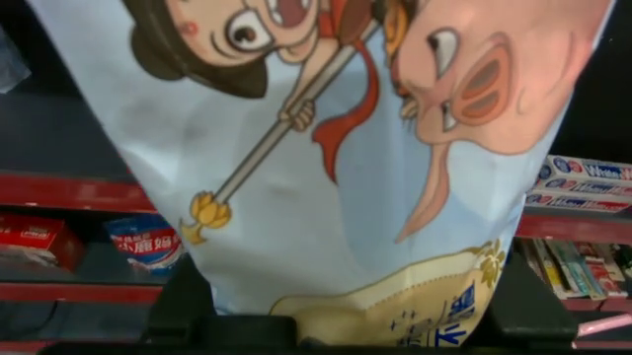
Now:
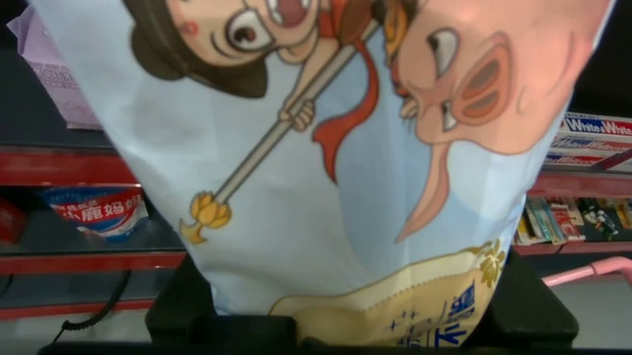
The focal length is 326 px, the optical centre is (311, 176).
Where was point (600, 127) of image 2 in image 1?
[619, 174]
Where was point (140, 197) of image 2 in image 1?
hidden
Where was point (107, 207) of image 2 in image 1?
[157, 241]
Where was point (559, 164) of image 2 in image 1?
[584, 209]
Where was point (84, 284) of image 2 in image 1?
[118, 320]
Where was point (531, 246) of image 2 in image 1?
[567, 300]
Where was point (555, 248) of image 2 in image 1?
[595, 304]
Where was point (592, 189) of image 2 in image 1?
[622, 236]
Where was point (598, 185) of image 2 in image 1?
[625, 231]
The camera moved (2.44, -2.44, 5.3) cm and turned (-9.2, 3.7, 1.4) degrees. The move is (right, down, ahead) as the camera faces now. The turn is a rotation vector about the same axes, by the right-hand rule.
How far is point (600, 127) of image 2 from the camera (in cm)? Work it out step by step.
In image 1: (619, 174)
Lens distortion: small
Corrected for the turn = (619, 174) rotated by (9.2, -3.7, -1.4) degrees = (585, 116)
Disparity in x = 585 − 600 = -15 px
Pixels from centre = 585 − 311 = 274 px
Depth = (focal length × move right − pixels from centre × move ahead) / disparity = (326 × 2.44 − 274 × 5.3) / (-15) = (795.44 − 1452.2) / (-15) = -656.76 / (-15) = 43.8 cm
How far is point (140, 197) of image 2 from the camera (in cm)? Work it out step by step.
In image 1: hidden, so can't triangulate
Depth ≈ 65.7 cm
